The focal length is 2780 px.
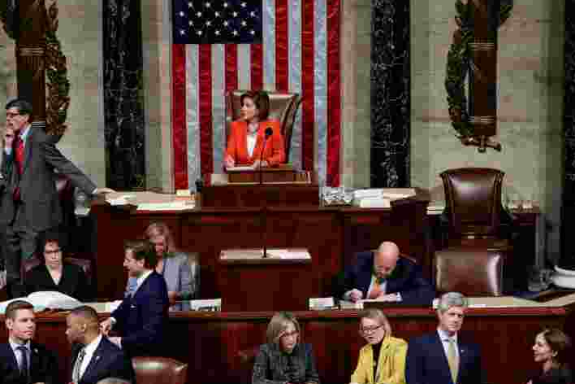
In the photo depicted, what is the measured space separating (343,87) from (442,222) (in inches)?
95.2

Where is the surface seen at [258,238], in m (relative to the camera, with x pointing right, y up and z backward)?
(-0.24, -0.40, -23.54)

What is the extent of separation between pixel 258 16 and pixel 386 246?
7.90 m

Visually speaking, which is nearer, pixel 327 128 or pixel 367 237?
pixel 367 237

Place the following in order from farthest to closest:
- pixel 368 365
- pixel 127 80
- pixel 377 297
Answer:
pixel 127 80 → pixel 377 297 → pixel 368 365

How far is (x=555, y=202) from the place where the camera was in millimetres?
28817

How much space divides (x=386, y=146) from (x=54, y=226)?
6004mm

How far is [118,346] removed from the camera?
16454 millimetres

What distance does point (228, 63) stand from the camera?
1112 inches

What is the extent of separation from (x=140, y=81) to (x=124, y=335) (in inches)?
366

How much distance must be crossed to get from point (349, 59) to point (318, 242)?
5169 millimetres

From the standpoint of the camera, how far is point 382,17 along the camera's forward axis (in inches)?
1084

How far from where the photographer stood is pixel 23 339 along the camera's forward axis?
649 inches

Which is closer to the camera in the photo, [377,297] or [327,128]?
[377,297]

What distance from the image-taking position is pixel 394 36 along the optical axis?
27585 millimetres

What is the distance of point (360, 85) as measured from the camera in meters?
28.5

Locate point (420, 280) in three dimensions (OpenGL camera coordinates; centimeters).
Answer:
(98, -65, -2064)

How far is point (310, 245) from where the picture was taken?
23.6 meters

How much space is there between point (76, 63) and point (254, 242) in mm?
5552

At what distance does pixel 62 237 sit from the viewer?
23.2m

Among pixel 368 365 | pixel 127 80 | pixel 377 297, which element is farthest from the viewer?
pixel 127 80

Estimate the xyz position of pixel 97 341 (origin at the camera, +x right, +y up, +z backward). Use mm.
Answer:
(-1103, -867, -16171)

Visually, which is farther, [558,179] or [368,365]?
[558,179]
